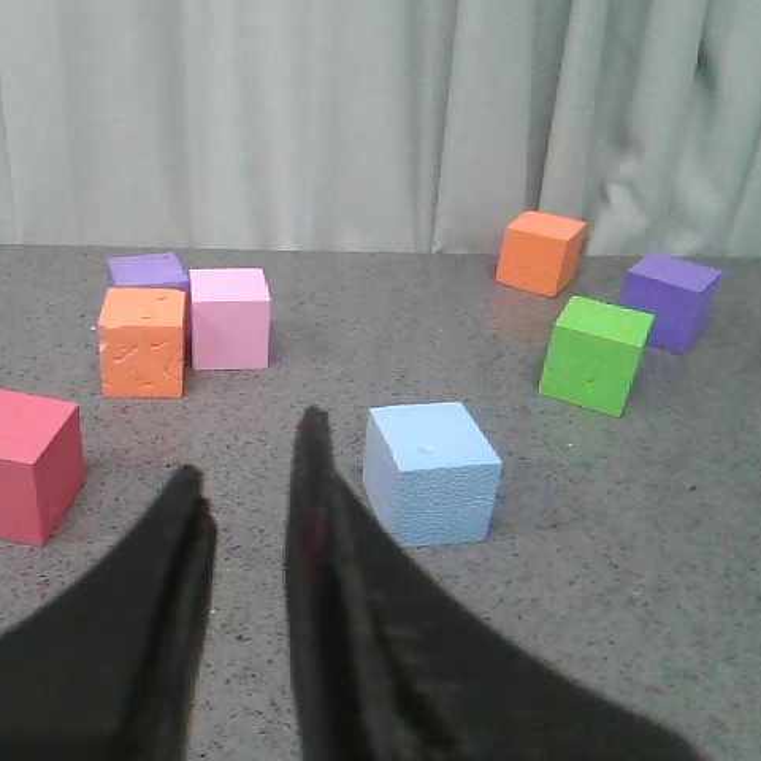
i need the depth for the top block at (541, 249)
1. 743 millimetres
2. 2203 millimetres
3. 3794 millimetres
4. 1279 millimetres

1

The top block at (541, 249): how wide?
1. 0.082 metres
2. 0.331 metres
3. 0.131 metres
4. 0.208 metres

1

